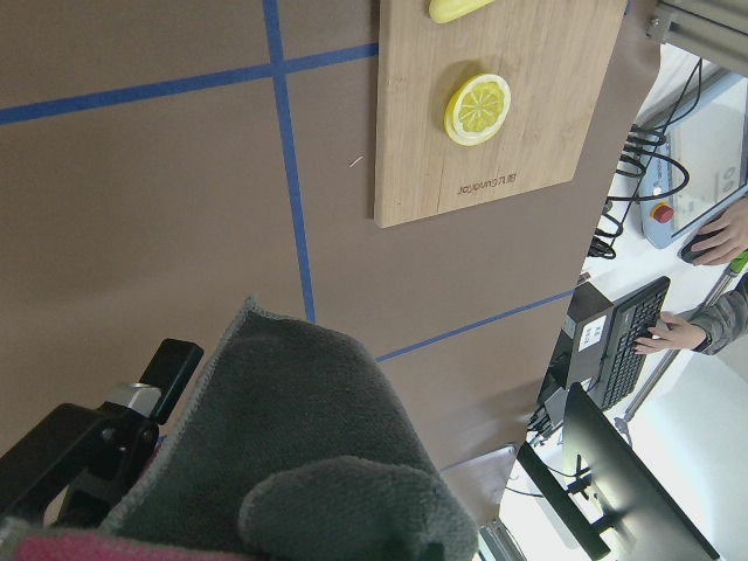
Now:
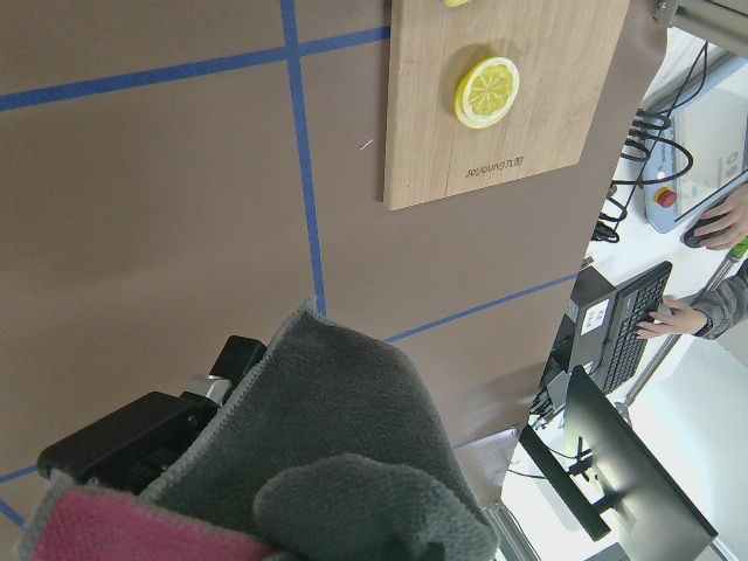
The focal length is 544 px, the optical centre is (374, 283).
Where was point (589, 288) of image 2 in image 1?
[586, 304]
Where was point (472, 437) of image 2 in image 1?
[469, 455]
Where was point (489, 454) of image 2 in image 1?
[486, 472]
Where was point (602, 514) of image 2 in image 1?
[602, 534]
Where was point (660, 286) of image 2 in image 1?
[658, 302]
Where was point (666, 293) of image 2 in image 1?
[664, 309]
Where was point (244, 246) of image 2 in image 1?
[231, 264]
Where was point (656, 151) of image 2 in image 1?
[651, 167]
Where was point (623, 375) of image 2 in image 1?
[622, 391]
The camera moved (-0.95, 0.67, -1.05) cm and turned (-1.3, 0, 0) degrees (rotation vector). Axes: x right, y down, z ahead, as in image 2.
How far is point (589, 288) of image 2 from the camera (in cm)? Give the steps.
In image 1: (586, 304)
Lens distortion: small
Without the rotation = (586, 304) rotated by (1.3, 0, 0) degrees = (586, 292)
Disparity in y = 292 - 288 = 4 px, too small to triangulate
Depth ≈ 99.0 cm
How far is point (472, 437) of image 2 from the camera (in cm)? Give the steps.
In image 1: (469, 455)
Lens distortion: small
Without the rotation = (469, 455) rotated by (1.3, 0, 0) degrees = (468, 442)
Disparity in y = 442 - 437 = 5 px, too small to triangulate
Depth ≈ 104.6 cm
